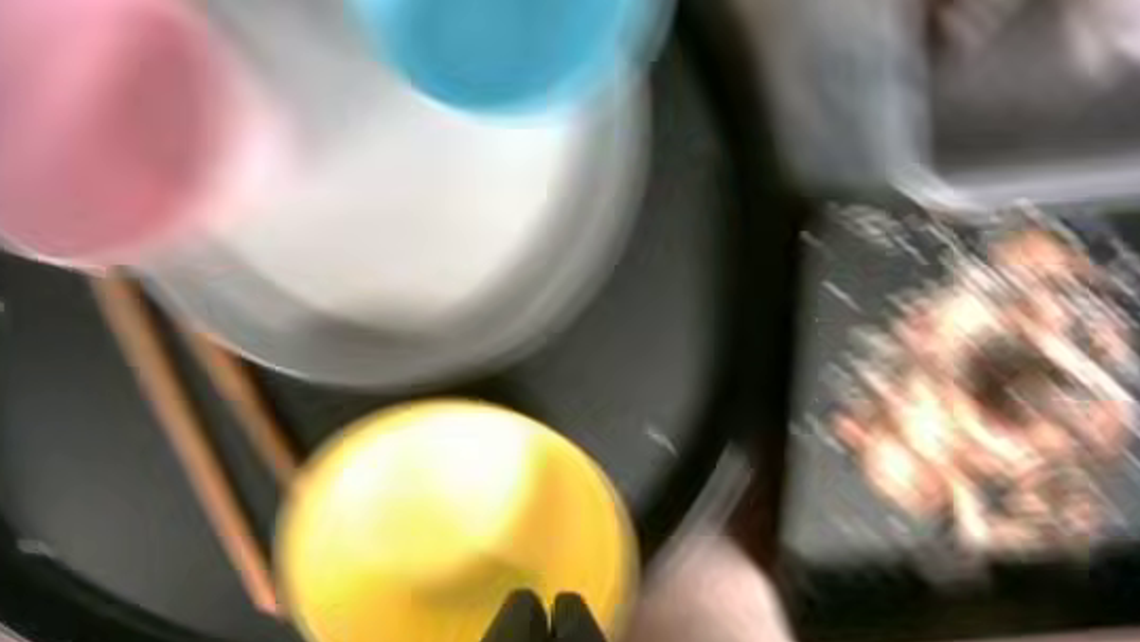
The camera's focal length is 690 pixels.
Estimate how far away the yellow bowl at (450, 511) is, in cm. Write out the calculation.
Actual size: about 12.7 cm
Edge pixels: (289, 610), (604, 476)
Size in the image = sqrt((604 - 289)^2 + (610 - 476)^2) = 342 px
Distance from the camera = focal length * actual size / size in the image = 690 * 12.7 / 342 = 25.6 cm
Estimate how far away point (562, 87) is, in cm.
16.8
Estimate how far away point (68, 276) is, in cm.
26.0
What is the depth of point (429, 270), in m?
0.265
